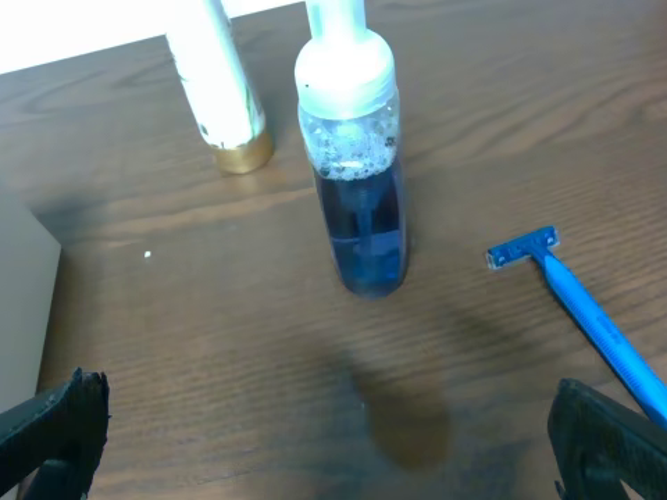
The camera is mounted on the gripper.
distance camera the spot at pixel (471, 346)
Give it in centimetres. 23.0 centimetres.
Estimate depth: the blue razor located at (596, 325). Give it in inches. 8.4 inches.
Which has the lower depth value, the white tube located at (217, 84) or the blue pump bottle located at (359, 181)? The blue pump bottle.
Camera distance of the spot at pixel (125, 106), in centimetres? 44.0 centimetres.
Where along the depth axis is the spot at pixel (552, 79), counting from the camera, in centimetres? 36.6 centimetres.
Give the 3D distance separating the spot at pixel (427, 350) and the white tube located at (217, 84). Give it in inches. 8.4 inches.
